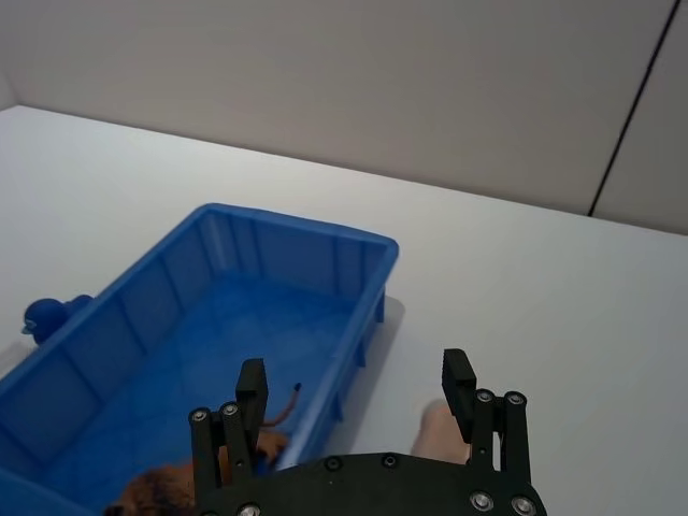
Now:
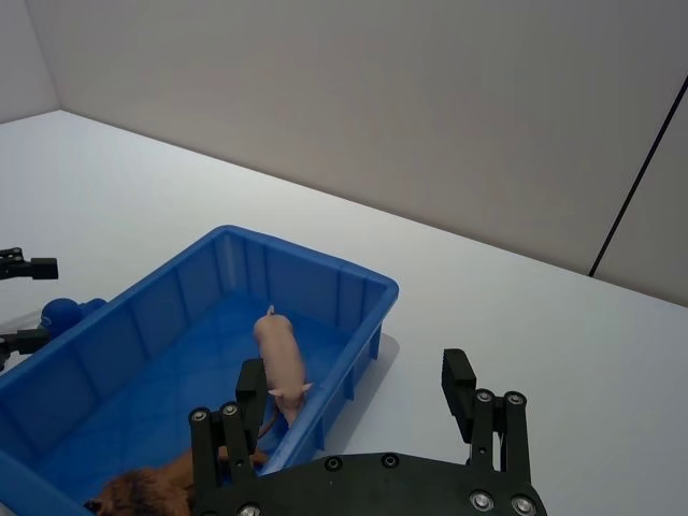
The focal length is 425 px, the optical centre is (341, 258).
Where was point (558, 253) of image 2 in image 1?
[555, 195]
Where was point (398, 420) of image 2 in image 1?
[413, 384]
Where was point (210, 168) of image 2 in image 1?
[183, 147]
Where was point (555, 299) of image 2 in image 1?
[557, 242]
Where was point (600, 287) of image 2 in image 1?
[599, 227]
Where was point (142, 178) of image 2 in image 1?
[113, 166]
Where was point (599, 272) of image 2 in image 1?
[597, 211]
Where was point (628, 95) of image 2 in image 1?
[620, 16]
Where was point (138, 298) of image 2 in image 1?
[124, 290]
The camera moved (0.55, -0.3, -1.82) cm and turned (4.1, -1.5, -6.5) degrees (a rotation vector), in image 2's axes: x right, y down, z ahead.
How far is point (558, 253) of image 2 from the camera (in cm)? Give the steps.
Match in image 1: (555, 195)
Lens distortion: small
Without the rotation = (555, 195) rotated by (-4.1, 1.5, 6.5) degrees = (572, 250)
Shift in x = 572 - 558 = 14 px
Pixels from centre = 572 - 341 = 231 px
Depth = (focal length × move right - pixels from centre × move ahead) / shift = (425 × 0.55 - 231 × (-1.82)) / 14 = (233.75 - (-420.42)) / 14 = 654.17 / 14 = 46.7 cm
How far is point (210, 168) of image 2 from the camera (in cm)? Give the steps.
Match in image 1: (183, 147)
Lens distortion: small
Without the rotation = (183, 147) rotated by (-4.1, 1.5, 6.5) degrees = (210, 164)
Shift in y = 164 - 168 = -4 px, too small to triangulate
Depth ≈ 64.0 cm
